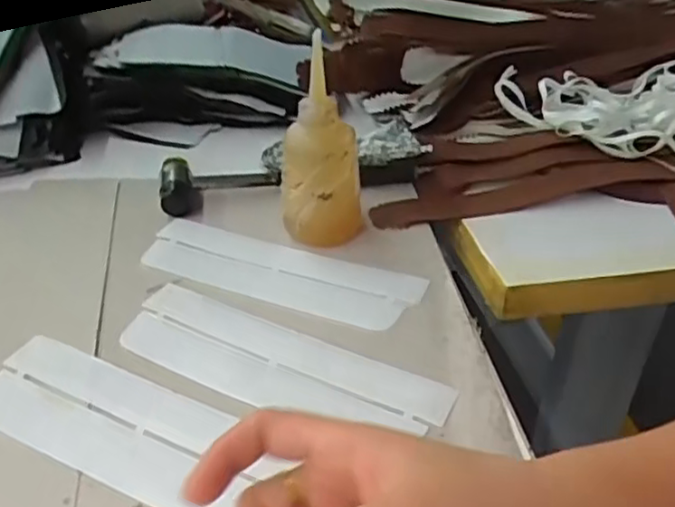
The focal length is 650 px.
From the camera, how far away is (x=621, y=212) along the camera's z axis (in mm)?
599

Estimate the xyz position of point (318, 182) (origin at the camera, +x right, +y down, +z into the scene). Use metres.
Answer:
(-0.014, -0.055, 0.503)

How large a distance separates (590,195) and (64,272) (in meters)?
0.455

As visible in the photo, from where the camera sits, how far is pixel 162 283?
48.9 centimetres

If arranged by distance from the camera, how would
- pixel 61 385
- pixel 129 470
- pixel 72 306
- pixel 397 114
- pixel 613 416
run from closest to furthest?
pixel 129 470 < pixel 61 385 < pixel 72 306 < pixel 397 114 < pixel 613 416

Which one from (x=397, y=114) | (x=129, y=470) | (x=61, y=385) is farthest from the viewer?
(x=397, y=114)

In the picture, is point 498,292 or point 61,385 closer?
point 61,385

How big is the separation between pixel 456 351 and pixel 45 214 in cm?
35.4

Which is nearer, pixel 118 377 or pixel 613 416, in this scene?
pixel 118 377

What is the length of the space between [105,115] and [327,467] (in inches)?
22.71

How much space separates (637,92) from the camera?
723mm

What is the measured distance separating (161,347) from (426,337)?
0.588 ft

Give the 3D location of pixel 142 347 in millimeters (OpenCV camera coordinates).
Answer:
(-131, 63, 434)

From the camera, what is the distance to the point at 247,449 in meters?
0.239

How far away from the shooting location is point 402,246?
535 millimetres

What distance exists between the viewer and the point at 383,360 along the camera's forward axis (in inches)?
16.64

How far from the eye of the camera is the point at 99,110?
70.4cm

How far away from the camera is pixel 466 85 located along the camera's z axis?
26.87 inches

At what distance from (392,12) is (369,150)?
0.865 feet

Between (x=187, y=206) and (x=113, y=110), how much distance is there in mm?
208

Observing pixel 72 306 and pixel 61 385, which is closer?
pixel 61 385

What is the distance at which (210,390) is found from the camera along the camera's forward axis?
40.4 centimetres

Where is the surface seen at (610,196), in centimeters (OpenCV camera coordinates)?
(25.4, -5.3, 60.2)
